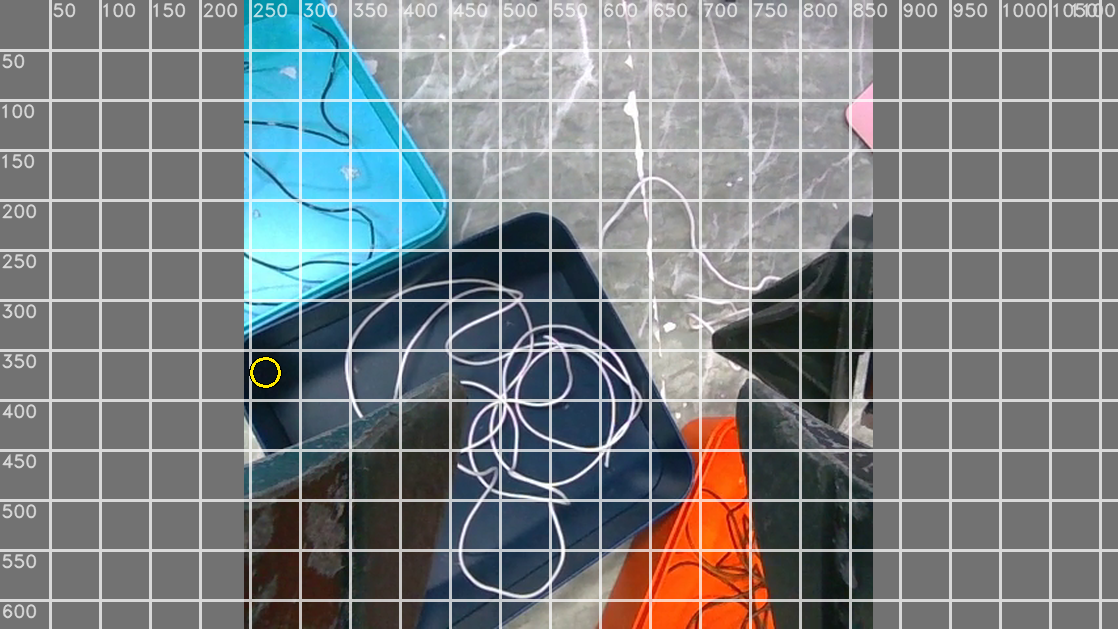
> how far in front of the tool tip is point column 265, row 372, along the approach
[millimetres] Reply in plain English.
The axial distance from the jaws to point column 265, row 372 is 86 millimeters.
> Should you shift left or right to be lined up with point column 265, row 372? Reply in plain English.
Horizontally, point column 265, row 372 is offset from the gripper to the left.
